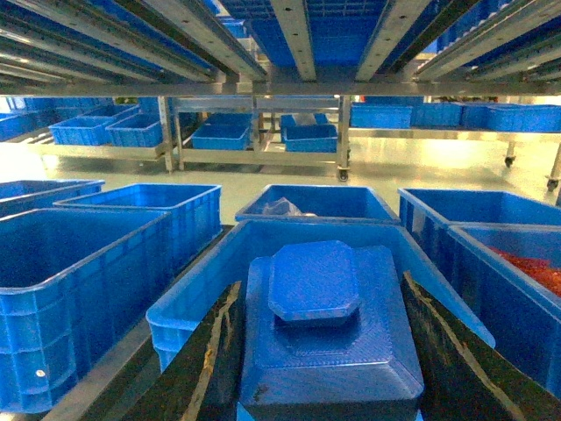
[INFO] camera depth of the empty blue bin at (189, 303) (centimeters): 41.9
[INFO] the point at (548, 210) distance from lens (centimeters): 88.9
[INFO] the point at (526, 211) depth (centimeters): 98.0
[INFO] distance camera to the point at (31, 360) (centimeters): 41.1
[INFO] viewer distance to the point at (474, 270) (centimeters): 58.5
